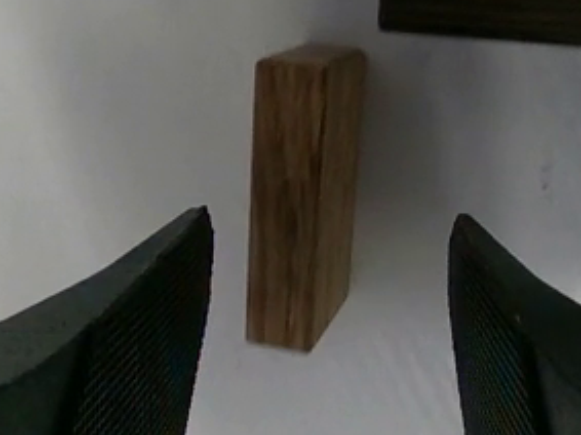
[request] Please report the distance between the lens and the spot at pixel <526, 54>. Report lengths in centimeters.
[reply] Approx. 16.1 centimeters
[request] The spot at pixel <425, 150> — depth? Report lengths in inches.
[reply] Approx. 6.9 inches
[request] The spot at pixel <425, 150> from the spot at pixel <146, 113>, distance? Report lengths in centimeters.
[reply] Approx. 6.7 centimeters
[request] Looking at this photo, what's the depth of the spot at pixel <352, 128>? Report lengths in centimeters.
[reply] Approx. 17.1 centimeters
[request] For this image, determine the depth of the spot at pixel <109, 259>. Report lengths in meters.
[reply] Approx. 0.210 meters
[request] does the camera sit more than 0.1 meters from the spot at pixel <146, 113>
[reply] Yes
